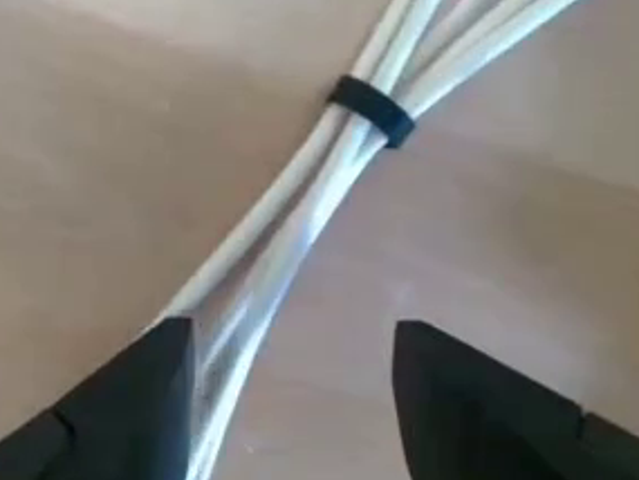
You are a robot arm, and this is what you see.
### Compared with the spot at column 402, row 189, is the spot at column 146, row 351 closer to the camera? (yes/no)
Yes

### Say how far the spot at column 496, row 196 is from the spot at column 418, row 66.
24 mm

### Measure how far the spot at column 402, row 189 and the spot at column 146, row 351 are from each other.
50 mm

